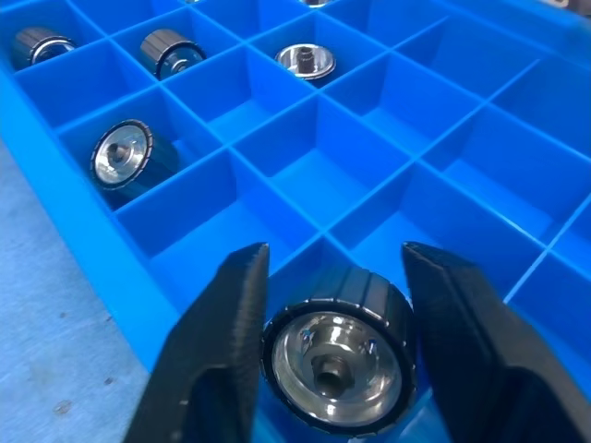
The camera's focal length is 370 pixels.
**Can you tell if the roller seen at column 338, row 349 is more than 10 centimeters away from the camera?**
no

**Calculate the distance from the spot at column 252, row 272 to the roller seen at column 338, row 349. (in centimetres) Answer in a sentence.**
It's about 2.7 centimeters.

**Depth to the spot at column 562, row 25, please. (in centimetres) Tell me briefly.**
17.1 centimeters.

**Tell me by how much the spot at column 152, row 154 is farther from the camera than the spot at column 417, row 280. (in centimetres) Answer in a sentence.**
It's 6.7 centimeters deeper.

**Any idea how far the spot at column 134, row 271 is from the spot at column 152, row 154 (centimetres)? Tell me briefly.**
Roughly 7.5 centimeters in a straight line.

**Estimate the camera's range to the spot at column 252, row 272. (in centimetres) Answer in a sentence.**
I'd estimate 8.8 centimeters.

**need distance the spot at column 562, row 25 to the spot at column 73, row 371
(in centimetres) Answer in a sentence.**
It comes to 26.8 centimeters.

